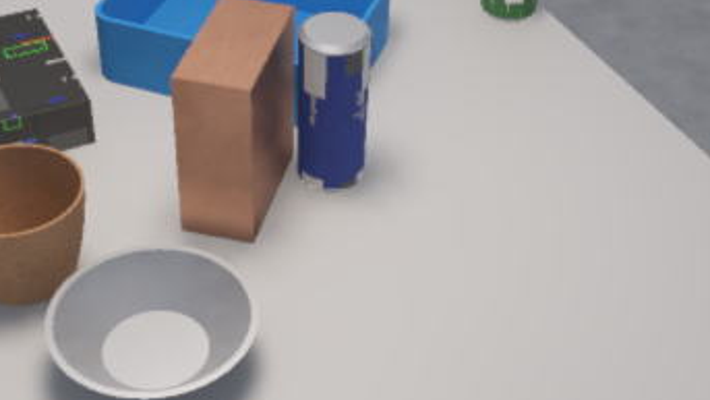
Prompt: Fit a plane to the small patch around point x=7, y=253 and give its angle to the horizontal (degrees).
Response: 84

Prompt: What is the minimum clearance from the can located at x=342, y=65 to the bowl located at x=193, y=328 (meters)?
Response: 0.13

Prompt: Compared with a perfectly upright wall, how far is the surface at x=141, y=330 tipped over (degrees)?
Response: 90

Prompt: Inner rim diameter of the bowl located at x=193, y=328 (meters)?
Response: 0.13

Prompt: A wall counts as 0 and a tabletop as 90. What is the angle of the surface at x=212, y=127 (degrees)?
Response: 0

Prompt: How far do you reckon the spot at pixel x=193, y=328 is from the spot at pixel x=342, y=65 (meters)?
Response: 0.21

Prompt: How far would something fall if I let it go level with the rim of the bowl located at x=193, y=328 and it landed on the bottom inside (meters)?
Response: 0.03

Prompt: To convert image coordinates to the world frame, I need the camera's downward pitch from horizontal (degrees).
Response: 40

